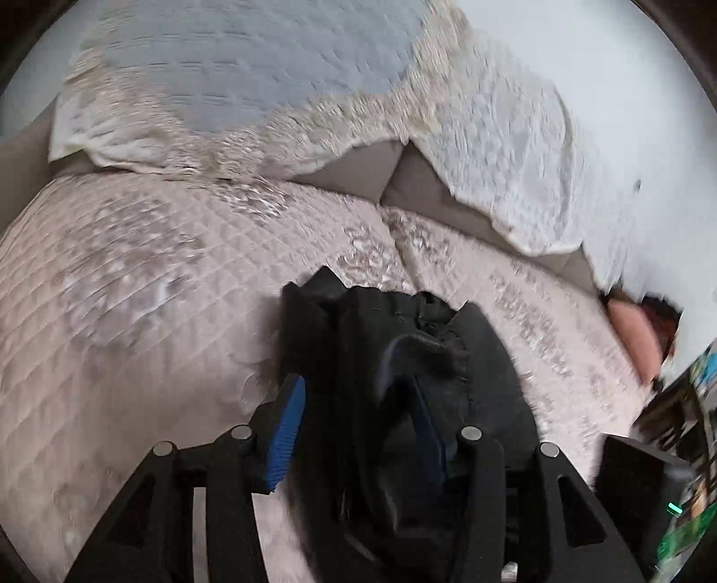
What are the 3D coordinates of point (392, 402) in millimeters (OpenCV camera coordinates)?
(17, 42, 118)

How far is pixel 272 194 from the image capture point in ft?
1.31

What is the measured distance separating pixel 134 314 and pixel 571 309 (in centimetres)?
97.6

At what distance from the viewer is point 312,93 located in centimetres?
33.5

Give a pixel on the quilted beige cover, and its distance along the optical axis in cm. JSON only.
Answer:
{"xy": [135, 292], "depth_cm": 19.5}

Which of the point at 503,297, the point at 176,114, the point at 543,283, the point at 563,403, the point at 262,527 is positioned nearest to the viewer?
the point at 262,527

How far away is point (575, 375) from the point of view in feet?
1.35

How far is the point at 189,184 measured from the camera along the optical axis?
33.8 centimetres

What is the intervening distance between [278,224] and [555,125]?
0.74m

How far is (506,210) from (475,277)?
0.22m

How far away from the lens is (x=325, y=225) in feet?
1.30

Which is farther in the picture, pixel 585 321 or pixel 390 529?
pixel 585 321

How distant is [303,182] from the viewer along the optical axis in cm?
44.7

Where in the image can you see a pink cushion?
(637, 341)

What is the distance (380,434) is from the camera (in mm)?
117

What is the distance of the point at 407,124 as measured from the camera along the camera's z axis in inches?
16.59

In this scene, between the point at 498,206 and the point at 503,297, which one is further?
the point at 498,206

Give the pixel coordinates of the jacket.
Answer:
[403, 359]

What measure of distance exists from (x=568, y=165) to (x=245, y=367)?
34.58 inches

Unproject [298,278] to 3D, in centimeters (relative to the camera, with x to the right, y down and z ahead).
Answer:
(-6.1, -3.2, 29.8)
